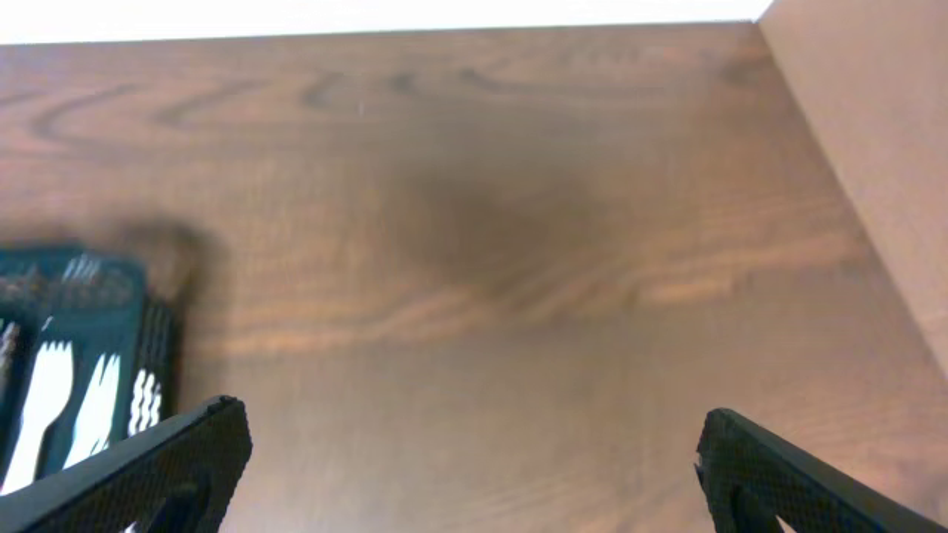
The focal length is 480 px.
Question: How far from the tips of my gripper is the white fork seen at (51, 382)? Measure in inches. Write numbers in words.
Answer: Sixteen inches

